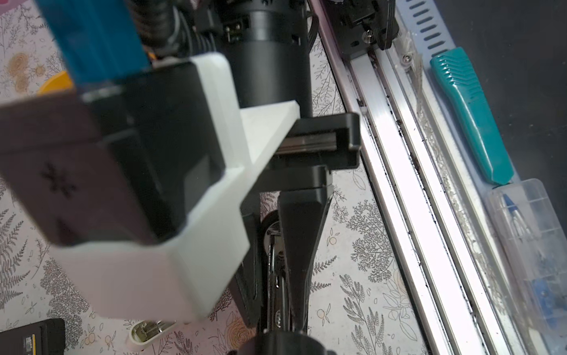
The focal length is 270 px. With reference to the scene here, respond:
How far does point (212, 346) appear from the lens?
29.0cm

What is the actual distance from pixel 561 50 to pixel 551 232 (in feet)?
0.602

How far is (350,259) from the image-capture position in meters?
0.285

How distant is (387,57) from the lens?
0.337 m

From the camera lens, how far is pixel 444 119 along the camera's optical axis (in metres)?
0.300

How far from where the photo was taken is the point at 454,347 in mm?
245

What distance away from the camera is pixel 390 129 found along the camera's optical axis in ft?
1.031

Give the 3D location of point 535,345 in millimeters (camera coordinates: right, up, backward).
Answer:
(229, -142, -230)

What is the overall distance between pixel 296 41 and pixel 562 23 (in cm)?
34.3

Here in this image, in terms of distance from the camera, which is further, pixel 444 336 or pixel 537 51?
pixel 537 51

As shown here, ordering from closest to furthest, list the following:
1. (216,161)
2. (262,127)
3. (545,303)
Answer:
(216,161)
(262,127)
(545,303)

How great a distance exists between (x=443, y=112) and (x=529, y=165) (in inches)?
3.74

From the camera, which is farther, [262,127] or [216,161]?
[262,127]

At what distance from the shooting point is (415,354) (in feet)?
0.818

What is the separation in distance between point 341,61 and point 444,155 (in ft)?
0.527

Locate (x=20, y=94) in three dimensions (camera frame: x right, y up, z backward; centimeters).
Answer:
(-43.3, 12.5, -46.2)

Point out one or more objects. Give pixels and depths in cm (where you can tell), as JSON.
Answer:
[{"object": "stapler", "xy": [276, 282]}, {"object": "aluminium rail", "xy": [410, 207], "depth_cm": 28.7}]

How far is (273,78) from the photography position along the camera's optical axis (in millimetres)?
128
